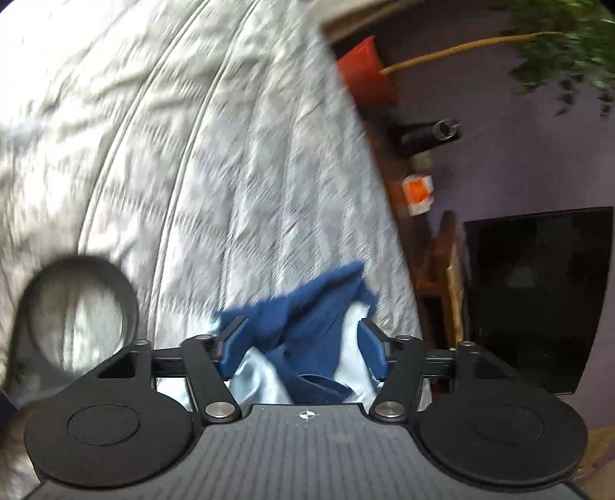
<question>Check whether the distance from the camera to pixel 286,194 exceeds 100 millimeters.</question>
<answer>Yes.</answer>
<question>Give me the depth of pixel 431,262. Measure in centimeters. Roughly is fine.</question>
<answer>104</answer>
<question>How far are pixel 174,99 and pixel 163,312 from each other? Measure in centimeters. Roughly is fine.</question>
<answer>14</answer>
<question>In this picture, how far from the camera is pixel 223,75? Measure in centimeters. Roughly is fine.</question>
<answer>19</answer>
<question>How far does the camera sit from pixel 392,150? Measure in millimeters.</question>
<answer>928</answer>
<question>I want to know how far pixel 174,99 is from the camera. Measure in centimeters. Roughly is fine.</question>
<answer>16</answer>
